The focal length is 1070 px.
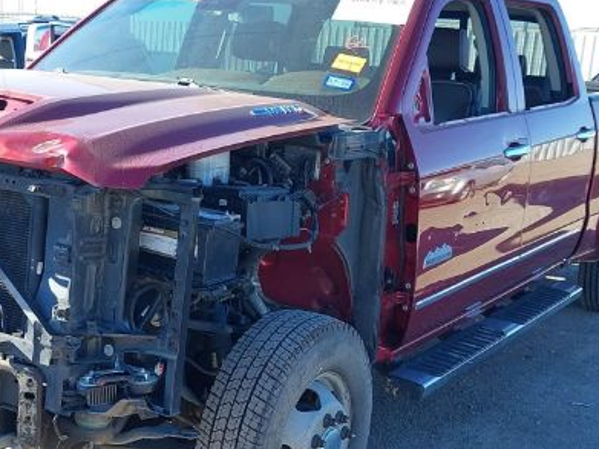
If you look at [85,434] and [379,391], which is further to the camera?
[379,391]

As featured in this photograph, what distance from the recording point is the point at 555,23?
6402 millimetres

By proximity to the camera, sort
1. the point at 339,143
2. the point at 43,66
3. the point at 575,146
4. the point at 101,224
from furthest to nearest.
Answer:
the point at 575,146, the point at 43,66, the point at 339,143, the point at 101,224

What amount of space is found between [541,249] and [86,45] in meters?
2.70

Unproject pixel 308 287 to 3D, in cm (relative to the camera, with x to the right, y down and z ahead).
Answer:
(4, 26, 447)

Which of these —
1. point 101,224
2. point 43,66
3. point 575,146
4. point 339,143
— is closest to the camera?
point 101,224

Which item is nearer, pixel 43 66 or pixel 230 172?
pixel 230 172

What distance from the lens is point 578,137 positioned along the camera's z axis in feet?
20.4

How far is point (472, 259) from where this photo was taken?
5112 mm

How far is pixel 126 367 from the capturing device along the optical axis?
11.4ft

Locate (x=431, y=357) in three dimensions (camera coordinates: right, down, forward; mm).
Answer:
(615, 625, 5039)

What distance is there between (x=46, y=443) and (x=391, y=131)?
1888 millimetres

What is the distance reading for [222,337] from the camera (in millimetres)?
3980

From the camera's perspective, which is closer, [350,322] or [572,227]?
[350,322]

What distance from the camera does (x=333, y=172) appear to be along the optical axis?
4.15 meters

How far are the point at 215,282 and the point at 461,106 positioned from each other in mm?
2013

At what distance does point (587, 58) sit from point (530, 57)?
21.6 m

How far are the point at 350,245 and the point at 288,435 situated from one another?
35.0 inches

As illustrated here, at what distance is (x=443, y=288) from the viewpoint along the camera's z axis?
4.89 m

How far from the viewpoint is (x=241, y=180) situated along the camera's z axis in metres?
3.97

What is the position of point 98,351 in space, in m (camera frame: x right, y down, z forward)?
(-0.65, 0.41, 3.42)

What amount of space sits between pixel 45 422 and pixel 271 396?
76 centimetres

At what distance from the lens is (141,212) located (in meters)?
3.48
